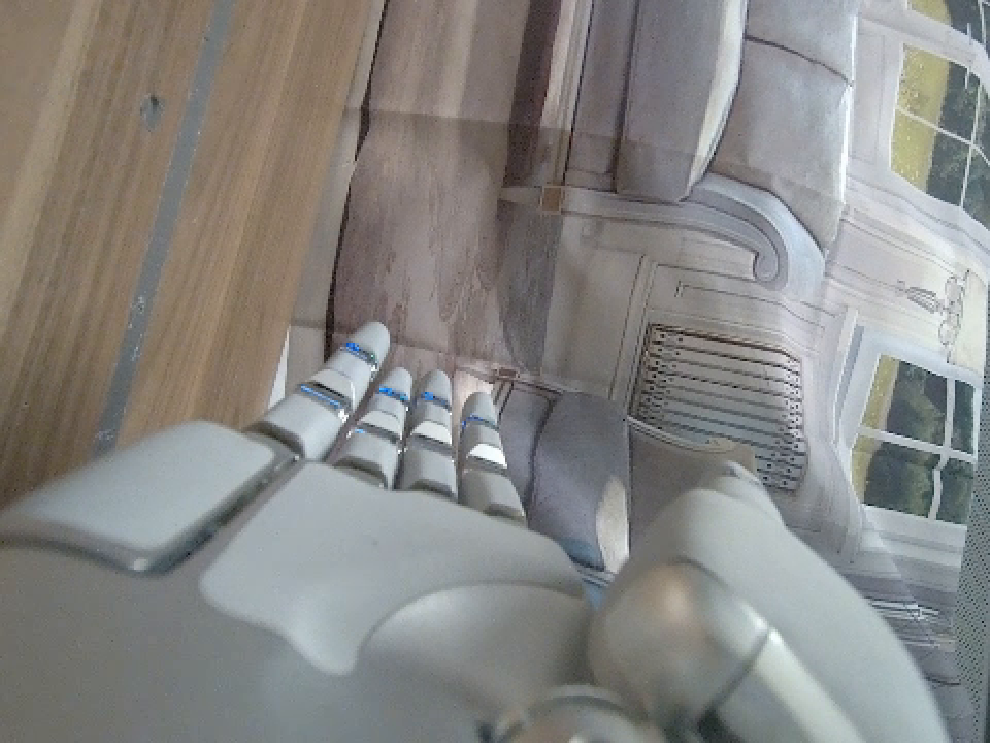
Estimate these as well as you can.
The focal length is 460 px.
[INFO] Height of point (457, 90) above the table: 0.12 metres.
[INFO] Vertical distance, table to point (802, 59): 0.47 metres.
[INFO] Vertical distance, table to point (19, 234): 0.00 metres.
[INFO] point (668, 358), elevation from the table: 0.39 metres.
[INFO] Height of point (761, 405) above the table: 0.49 metres.
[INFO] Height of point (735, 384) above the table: 0.46 metres.
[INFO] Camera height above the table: 0.14 metres.
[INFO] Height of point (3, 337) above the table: 0.00 metres.
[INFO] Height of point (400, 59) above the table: 0.05 metres.
